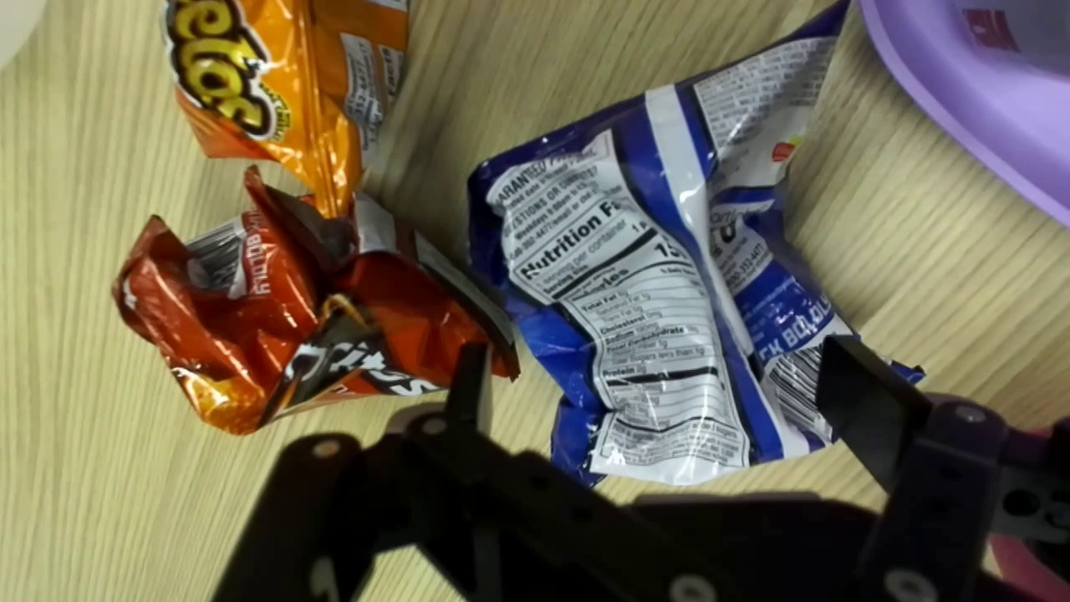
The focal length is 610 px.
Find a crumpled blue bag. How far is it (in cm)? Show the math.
Location: (652, 283)
Opposite edges: (641, 94), (797, 455)
Apparent span = sqrt((797 - 641)^2 + (455 - 94)^2) = 393 px
Real span ≈ 11.3 cm
Distance = focal length * real span / apparent span = 610 * 11.3 / 393 = 17.5 cm
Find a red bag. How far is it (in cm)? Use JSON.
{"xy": [260, 326], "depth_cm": 21.2}
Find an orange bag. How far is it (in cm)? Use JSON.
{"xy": [309, 91], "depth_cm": 16.7}
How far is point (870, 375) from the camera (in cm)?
13.2
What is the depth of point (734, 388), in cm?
16.8
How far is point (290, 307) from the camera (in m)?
0.219
